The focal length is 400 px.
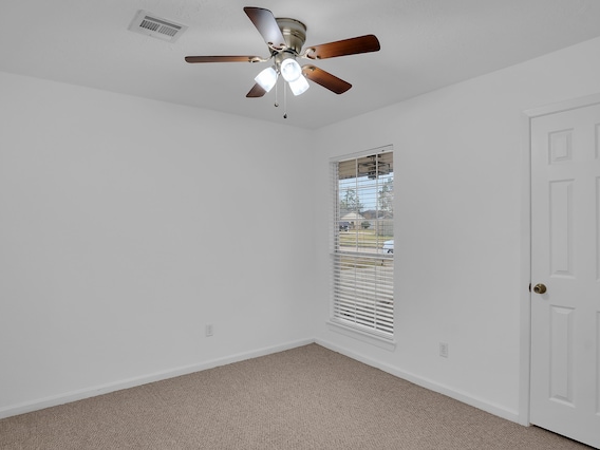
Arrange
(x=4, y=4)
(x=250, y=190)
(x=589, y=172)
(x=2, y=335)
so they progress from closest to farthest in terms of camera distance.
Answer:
(x=4, y=4), (x=589, y=172), (x=2, y=335), (x=250, y=190)

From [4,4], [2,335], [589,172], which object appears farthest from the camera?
[2,335]

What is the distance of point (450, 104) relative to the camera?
3253 millimetres

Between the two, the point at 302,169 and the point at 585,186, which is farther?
the point at 302,169

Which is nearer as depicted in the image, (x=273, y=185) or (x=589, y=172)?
(x=589, y=172)

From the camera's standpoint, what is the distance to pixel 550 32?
2.34 m

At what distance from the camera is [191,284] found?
3.82 meters

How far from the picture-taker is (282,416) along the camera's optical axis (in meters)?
2.95

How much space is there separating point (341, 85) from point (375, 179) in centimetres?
178

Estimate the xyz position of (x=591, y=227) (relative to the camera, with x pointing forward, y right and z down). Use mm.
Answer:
(2491, 1817, 16)

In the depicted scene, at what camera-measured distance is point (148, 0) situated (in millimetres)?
1998

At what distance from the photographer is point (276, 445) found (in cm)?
258

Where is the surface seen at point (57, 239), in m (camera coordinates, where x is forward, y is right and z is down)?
(3.15, -1.92, 0.11)

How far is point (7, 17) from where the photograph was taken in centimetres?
216

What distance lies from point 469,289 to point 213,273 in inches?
92.2

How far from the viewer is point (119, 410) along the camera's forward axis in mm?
3041

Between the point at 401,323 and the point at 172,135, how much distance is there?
9.01 ft

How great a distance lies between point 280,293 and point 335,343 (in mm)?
830

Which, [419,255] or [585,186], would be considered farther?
[419,255]

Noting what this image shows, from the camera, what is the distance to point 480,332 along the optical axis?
10.1 ft

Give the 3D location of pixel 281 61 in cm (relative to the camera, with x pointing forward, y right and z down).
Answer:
(221, -10, -91)

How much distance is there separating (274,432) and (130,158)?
251 centimetres

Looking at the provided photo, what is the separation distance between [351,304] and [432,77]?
7.93ft
